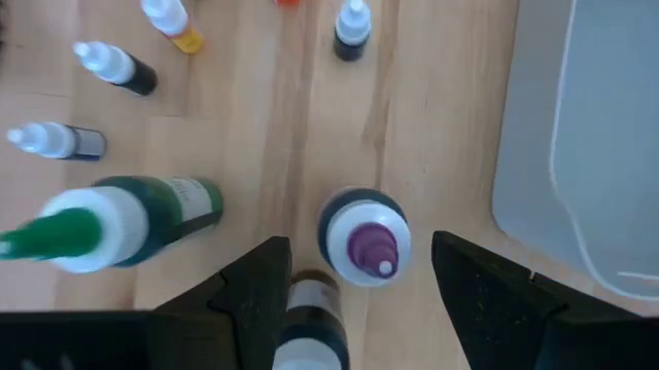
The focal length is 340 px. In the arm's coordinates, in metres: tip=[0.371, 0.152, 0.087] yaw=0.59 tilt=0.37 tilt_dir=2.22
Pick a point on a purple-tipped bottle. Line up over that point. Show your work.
Purple-tipped bottle: pixel (362, 236)
Where the gripper would land: (363, 243)
Error right in the image ≈ -0.001 m
Error up in the image ≈ 0.003 m
Image right, in the arm's axes = (cos(yaw), sin(yaw)) = (cos(0.59), sin(0.59)) = (0.831, 0.556)
Image up, in the arm's axes = (-sin(yaw), cos(yaw)) = (-0.556, 0.831)
Move = error right · image right + error up · image up = -0.001 · (0.831, 0.556) + 0.003 · (-0.556, 0.831) = (-0.002, 0.002) m
Target = tip + move = (0.371, 0.152) + (-0.002, 0.002) = (0.369, 0.154) m
Length of the move = √((-0.002)² + 0.002²) = 0.003 m
Lined up to begin with (within 0.02 m)? 0.003 < 0.02, so yes
